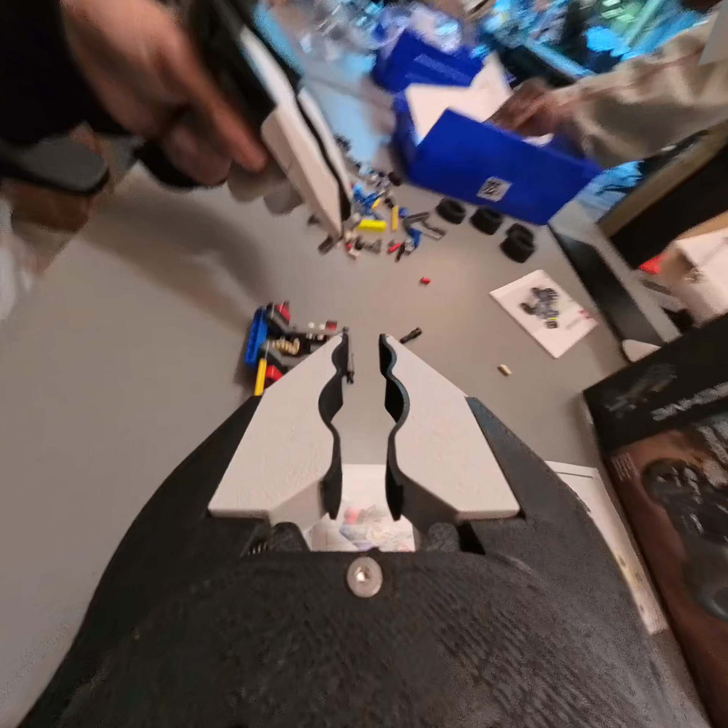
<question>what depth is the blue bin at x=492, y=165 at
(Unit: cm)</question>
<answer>44.4 cm</answer>
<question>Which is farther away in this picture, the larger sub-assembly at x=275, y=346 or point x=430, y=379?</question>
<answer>the larger sub-assembly at x=275, y=346</answer>
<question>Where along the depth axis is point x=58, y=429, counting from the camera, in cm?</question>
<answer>15.8 cm</answer>
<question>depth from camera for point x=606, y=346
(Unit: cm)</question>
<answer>38.7 cm</answer>
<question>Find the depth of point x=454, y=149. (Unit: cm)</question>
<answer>42.0 cm</answer>
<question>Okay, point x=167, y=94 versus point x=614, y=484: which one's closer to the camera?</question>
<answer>point x=167, y=94</answer>
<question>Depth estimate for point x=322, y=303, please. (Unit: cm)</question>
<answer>26.8 cm</answer>
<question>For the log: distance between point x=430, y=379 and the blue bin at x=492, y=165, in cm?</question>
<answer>48.0 cm</answer>
